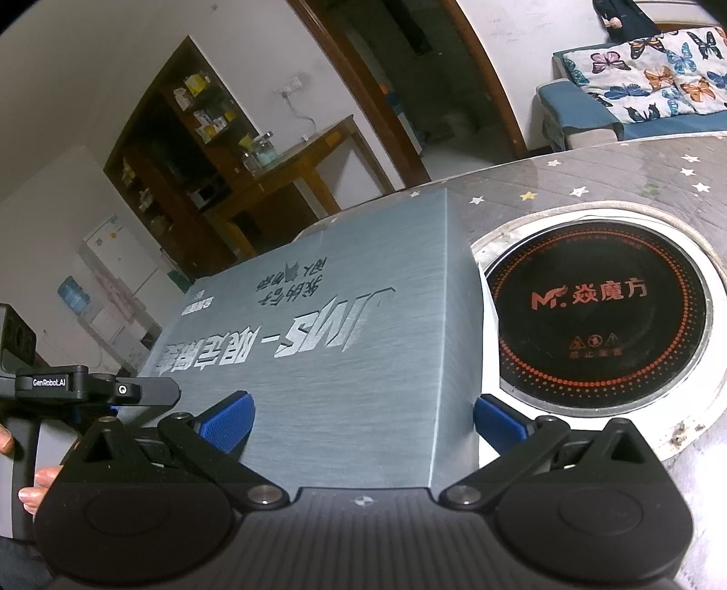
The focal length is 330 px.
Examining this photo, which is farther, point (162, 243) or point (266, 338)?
point (162, 243)

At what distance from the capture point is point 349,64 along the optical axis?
1.674 metres

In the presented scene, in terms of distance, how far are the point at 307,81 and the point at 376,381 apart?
2.334 metres

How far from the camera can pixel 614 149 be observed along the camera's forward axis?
14.60 inches

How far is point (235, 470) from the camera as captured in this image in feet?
0.209

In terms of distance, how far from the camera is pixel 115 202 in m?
3.125

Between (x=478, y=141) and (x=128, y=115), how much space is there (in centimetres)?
339.0

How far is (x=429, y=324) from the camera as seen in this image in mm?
127

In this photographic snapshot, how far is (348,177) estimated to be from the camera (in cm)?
230.2

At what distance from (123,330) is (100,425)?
12.984ft

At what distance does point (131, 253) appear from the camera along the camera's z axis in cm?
294.0

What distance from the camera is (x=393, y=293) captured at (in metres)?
0.148

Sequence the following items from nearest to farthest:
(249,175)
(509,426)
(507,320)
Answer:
(509,426) < (507,320) < (249,175)

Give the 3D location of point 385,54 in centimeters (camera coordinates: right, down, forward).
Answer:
(25.9, -292.5, 299.8)

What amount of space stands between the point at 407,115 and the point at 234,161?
190.0 centimetres

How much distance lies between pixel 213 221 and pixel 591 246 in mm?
4089

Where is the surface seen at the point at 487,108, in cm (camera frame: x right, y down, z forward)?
(124.4, -202.9, 274.2)

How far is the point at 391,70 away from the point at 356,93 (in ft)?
6.255

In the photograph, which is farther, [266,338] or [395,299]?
[266,338]

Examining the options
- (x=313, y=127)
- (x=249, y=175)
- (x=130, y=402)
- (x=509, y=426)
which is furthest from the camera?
(x=249, y=175)

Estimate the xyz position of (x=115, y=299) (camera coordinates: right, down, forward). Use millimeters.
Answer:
(-2733, -152, 3023)

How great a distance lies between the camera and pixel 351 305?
0.157 m

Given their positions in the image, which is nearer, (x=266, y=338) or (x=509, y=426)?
(x=509, y=426)
